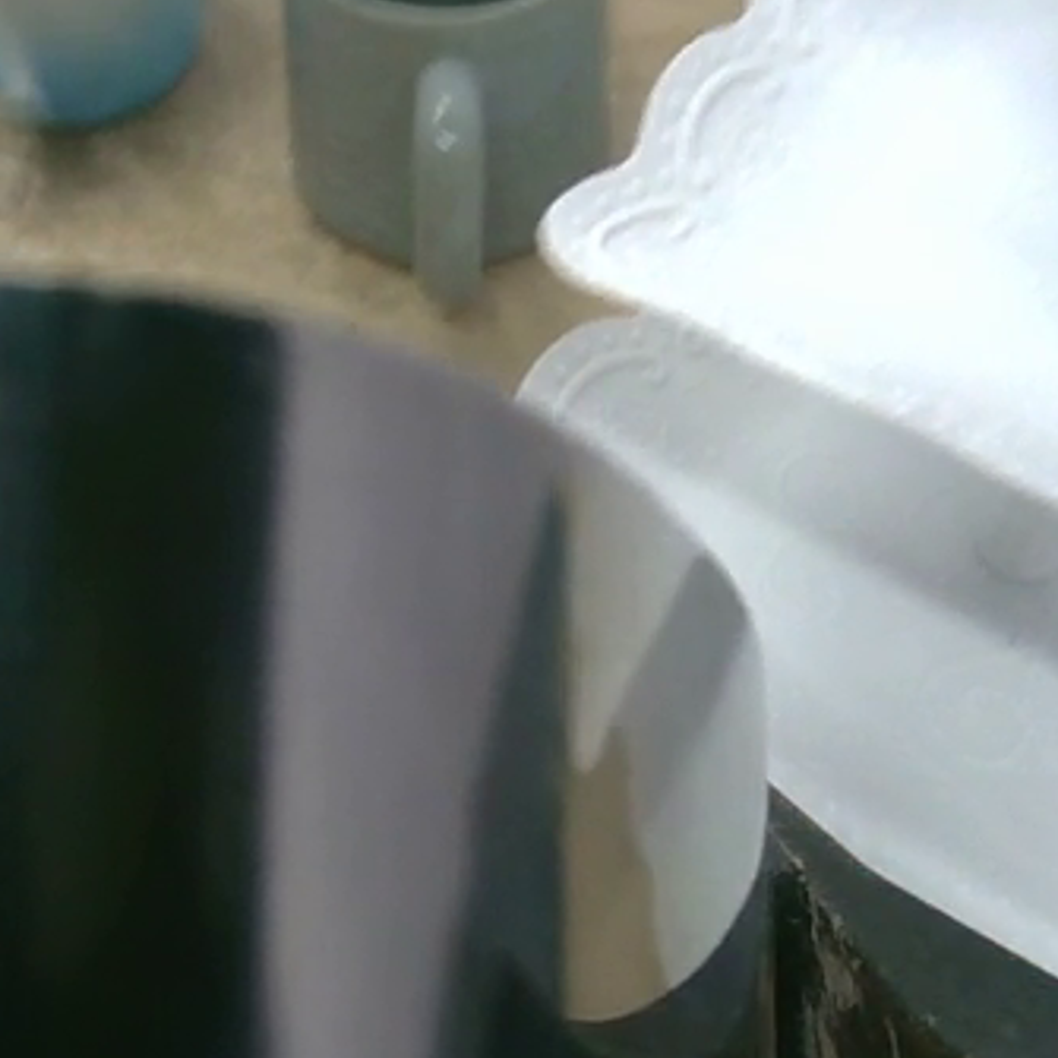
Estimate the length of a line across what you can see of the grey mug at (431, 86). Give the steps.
Physical size ≈ 9.0 cm
Edges: (288, 86), (604, 86)
Size in pixels = 604 − 288 = 316 px
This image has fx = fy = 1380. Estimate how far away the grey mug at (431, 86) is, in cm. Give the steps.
Distance from the camera = focal length × physical size ÷ size in pixels = 1380 × 9.0 ÷ 316 = 39.3 cm
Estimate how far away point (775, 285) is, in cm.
24.3
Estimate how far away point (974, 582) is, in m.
0.362
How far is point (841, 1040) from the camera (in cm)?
8.2
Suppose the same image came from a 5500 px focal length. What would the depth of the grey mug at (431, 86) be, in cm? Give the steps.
Distance from the camera = focal length × physical size ÷ size in pixels = 5500 × 9.0 ÷ 316 = 156.6 cm
